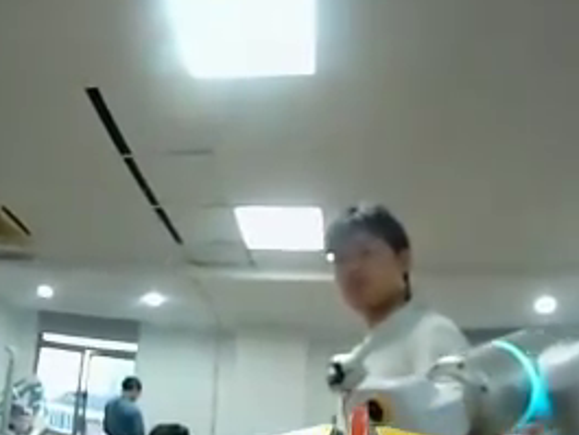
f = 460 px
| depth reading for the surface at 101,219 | 3.41 m. |
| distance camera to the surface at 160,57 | 2.03 m. |
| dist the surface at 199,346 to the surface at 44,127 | 3.37 m. |
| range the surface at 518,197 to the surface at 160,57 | 2.41 m. |
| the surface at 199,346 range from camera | 5.14 m. |
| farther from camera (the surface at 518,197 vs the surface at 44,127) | The surface at 518,197. |
